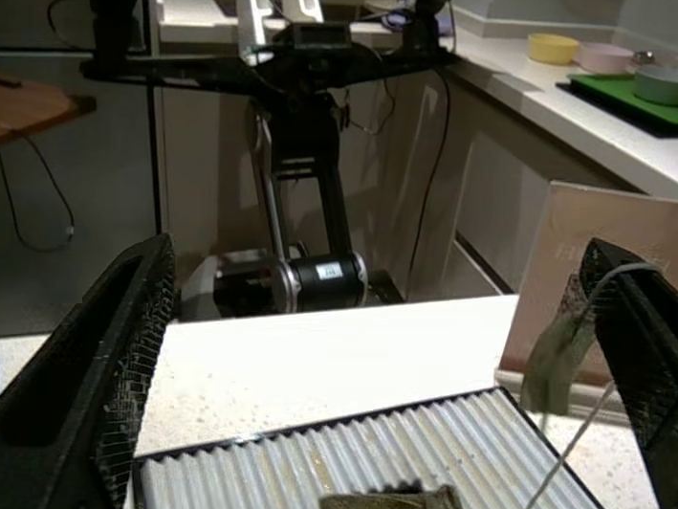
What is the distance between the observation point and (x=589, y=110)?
45.15 inches

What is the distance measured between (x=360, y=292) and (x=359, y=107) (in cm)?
66.4

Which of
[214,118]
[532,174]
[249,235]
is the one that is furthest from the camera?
[249,235]

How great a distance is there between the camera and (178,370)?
0.44 meters

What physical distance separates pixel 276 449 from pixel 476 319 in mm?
373

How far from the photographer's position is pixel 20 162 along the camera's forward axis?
5.117 feet

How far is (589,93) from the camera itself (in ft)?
3.96

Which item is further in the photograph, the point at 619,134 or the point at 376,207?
the point at 376,207

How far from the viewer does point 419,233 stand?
5.806 feet

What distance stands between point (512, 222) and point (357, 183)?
66.7cm

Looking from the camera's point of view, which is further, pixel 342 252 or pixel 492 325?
pixel 342 252

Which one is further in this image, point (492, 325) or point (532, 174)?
point (532, 174)

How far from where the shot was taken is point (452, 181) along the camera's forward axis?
1564mm

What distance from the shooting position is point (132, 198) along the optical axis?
1702 millimetres

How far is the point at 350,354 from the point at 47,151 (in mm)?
1363

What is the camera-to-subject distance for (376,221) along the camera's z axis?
200.8 centimetres

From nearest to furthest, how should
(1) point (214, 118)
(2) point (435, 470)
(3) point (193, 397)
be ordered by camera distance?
(2) point (435, 470), (3) point (193, 397), (1) point (214, 118)

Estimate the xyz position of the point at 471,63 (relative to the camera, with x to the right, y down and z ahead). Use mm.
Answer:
(295, -421, 1410)

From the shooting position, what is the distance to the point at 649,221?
391mm

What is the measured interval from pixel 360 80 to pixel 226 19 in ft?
1.52

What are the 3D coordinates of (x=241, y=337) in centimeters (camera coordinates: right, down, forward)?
(-7.7, 6.6, 48.5)

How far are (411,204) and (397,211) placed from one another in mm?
115

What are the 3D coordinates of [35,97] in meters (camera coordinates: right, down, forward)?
(-0.533, -0.275, 1.096)
